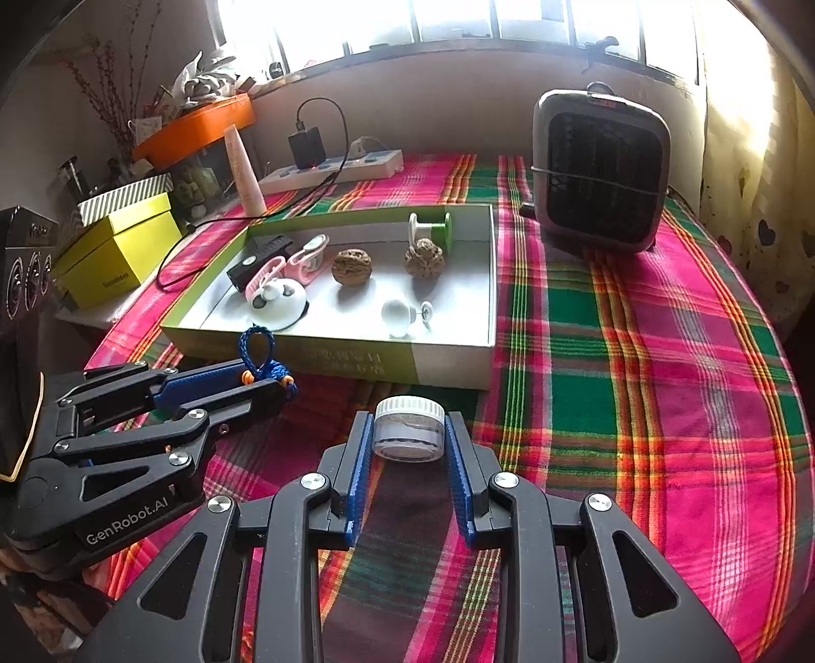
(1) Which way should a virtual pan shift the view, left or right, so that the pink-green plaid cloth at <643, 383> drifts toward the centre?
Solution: right
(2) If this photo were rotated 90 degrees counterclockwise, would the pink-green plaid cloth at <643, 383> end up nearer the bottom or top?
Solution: top
